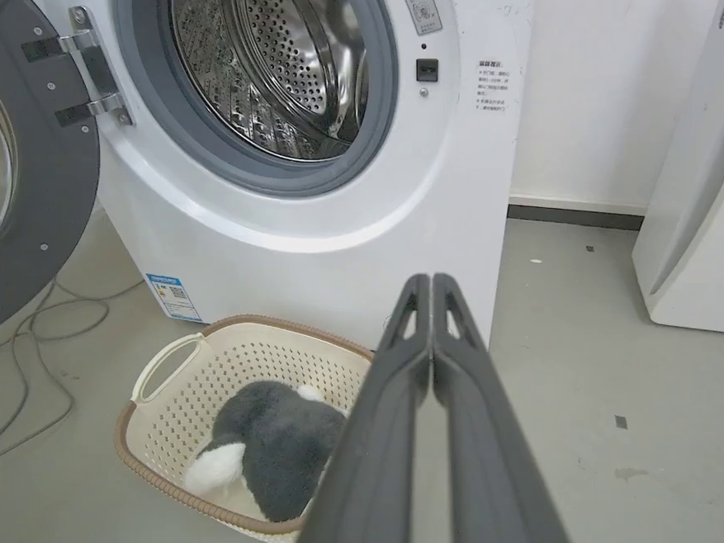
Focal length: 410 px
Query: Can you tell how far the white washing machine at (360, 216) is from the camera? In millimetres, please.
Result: approx. 546 millimetres
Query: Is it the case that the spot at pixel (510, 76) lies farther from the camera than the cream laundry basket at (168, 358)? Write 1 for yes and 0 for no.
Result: 0
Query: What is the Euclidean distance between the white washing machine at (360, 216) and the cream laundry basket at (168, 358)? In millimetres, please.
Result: approx. 327 millimetres
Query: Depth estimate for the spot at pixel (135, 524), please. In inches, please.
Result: approx. 22.5 inches
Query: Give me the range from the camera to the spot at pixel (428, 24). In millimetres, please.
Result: approx. 373 millimetres
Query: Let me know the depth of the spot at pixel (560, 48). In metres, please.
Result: approx. 0.735 metres
